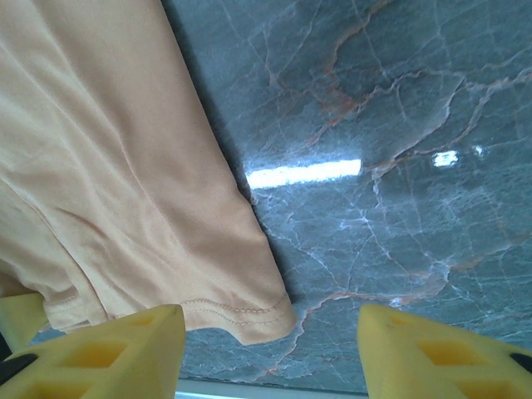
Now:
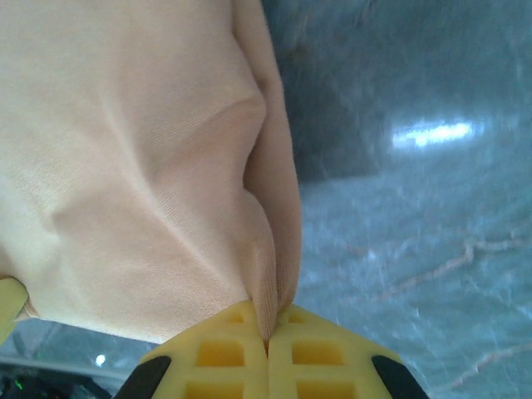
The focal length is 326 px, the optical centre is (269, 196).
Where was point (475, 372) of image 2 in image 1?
[303, 333]
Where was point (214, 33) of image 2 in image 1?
out of view
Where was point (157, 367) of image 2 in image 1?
on the gripper
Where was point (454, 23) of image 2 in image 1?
out of view
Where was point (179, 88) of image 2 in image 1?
out of view
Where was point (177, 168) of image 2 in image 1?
out of view
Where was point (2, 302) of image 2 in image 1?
out of view
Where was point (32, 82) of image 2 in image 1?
out of view
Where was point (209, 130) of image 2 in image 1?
out of view
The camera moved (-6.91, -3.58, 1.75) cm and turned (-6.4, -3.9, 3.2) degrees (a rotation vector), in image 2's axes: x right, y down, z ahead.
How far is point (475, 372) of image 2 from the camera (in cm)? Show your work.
Same point in image 1: (303, 333)
Lens distortion: small
With the camera's turn undone = (303, 333) rotated by (6.4, 3.9, -3.2) degrees = (330, 290)
Disparity in x = 330 - 475 = -145 px
Pixels from centre = 330 - 269 = 61 px
Depth = (focal length * move right - pixels from centre * move ahead) / disparity = (326 * (-6.91) - 61 * 1.75) / (-145) = (-2252.66 - 106.75) / (-145) = -2359.41 / (-145) = 16.3 cm
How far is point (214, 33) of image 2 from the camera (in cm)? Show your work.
Same point in image 1: out of view, so can't triangulate
Depth ~ 8.1 cm
